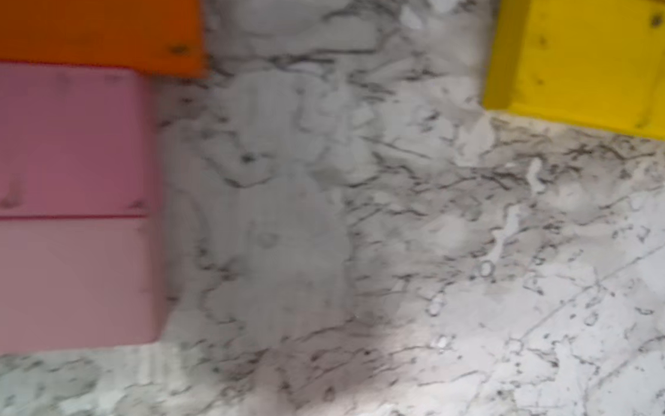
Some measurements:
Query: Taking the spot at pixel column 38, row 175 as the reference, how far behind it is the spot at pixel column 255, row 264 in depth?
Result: 2.5 cm
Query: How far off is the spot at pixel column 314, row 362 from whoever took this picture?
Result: 11.6 cm
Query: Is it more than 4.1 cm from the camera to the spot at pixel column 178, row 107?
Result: yes
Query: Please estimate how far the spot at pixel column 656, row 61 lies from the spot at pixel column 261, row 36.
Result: 9.5 cm
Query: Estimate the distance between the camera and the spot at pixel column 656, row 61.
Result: 9.9 cm
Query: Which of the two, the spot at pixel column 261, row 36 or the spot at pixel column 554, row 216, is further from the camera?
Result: the spot at pixel column 554, row 216
